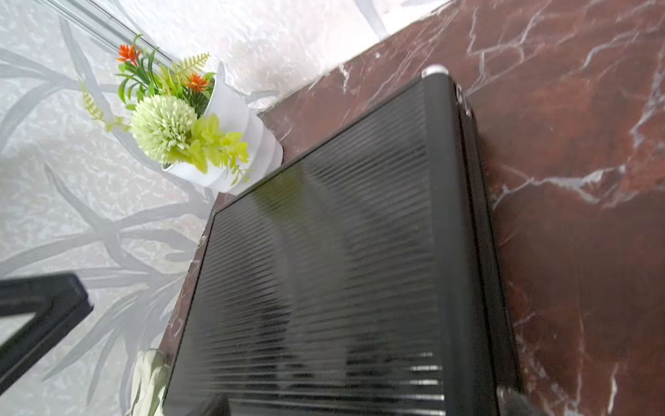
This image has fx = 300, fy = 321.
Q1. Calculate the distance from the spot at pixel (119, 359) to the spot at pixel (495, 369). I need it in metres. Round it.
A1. 0.63 metres

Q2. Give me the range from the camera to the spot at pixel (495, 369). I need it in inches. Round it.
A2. 5 inches

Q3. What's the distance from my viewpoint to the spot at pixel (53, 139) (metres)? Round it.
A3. 0.52 metres

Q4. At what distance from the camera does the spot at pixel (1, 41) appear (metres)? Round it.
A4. 0.50 metres

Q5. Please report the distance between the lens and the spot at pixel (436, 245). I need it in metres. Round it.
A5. 0.14 metres

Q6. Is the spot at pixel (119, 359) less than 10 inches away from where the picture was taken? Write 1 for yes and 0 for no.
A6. 0

